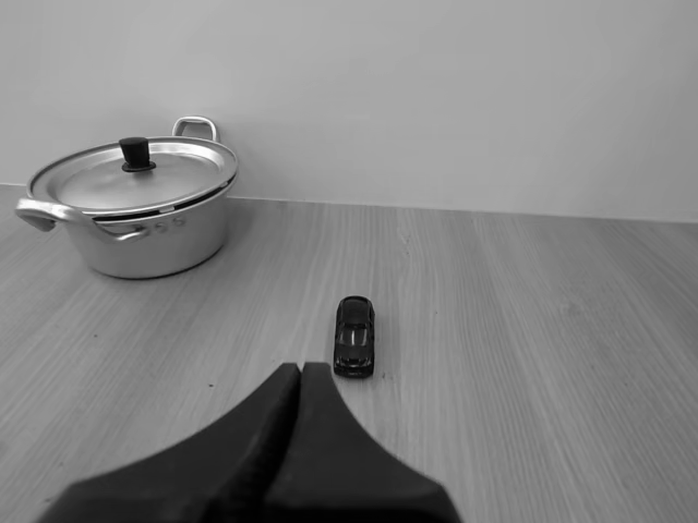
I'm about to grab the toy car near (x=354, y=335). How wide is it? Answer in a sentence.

The physical width of the toy car near (x=354, y=335) comes out to 26 mm.

